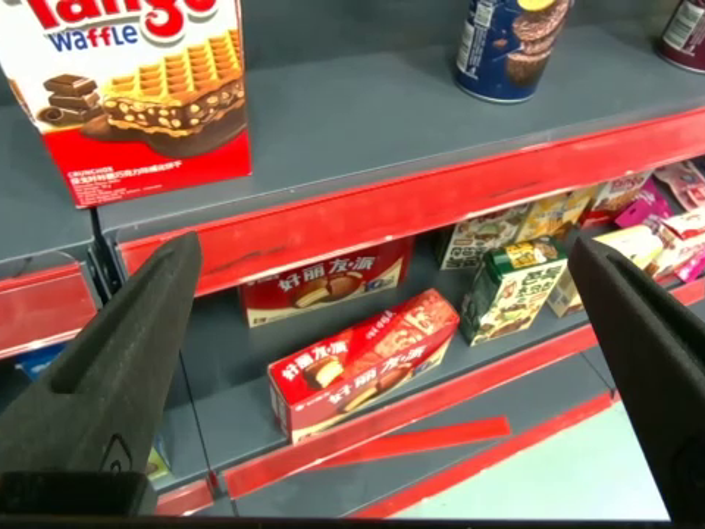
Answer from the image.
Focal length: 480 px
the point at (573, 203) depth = 67 centimeters
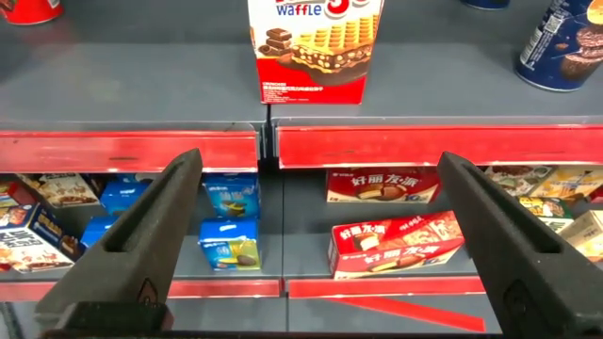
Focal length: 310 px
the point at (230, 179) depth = 52 centimeters
